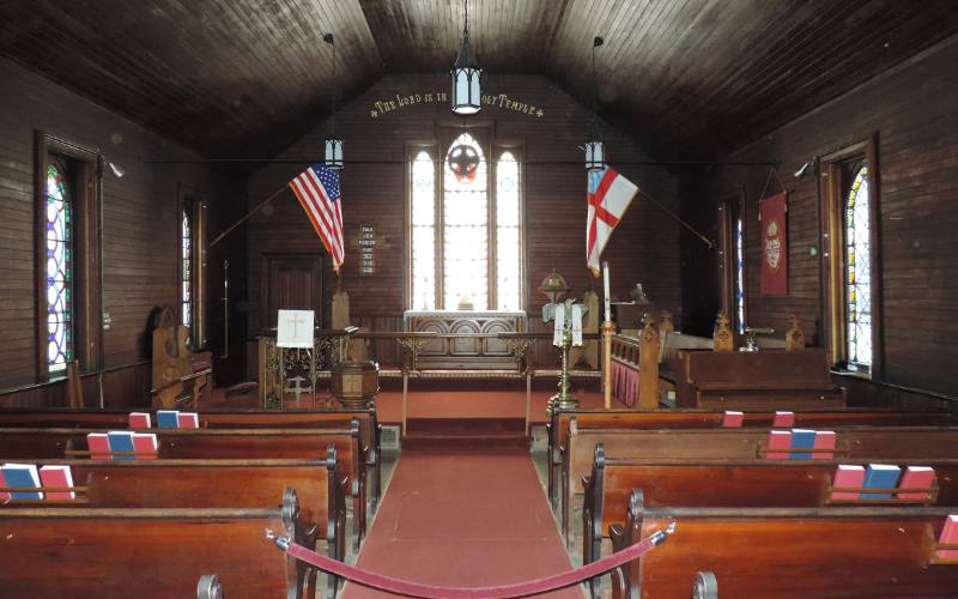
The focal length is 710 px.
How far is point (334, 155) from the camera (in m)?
8.773
